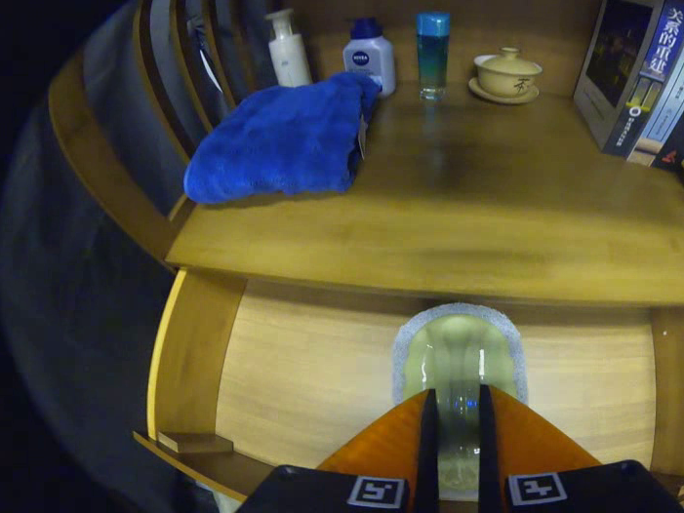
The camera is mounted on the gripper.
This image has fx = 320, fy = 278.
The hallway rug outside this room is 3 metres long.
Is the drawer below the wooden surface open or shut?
Open

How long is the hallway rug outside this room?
The hallway rug is 3 metres long.

Looking at this photo, what's the depth of the folded blue towel at pixel <279, 138> (centimetres)? Reply in plain English.
The folded blue towel at pixel <279, 138> lies at roughly 26.1 cm from the camera.

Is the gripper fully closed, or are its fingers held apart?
The gripper is partly open, with its fingers held apart.

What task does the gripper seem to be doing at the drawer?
It seems to be putting a clear, glass-like object into the drawer or taking it out.

Give me the range from the camera to the saucer at pixel <503, 98>. In centimetres, please. Reply in plain English.
Looking through the camera, the saucer at pixel <503, 98> is about 31.1 cm away.

What is the distance between the camera and the spot at pixel <432, 53> (centimetres)? Reply in plain English.
The spot at pixel <432, 53> lies at roughly 29.2 cm from the camera.

Depth order question: does the spot at pixel <489, 197> come after point <547, 491> going away from the camera?
Yes

